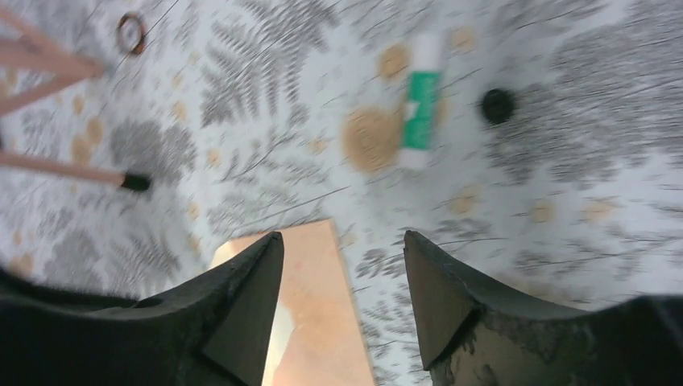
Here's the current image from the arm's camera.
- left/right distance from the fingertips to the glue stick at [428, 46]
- Right 5.4 cm.
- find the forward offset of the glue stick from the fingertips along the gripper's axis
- 13.4 cm.
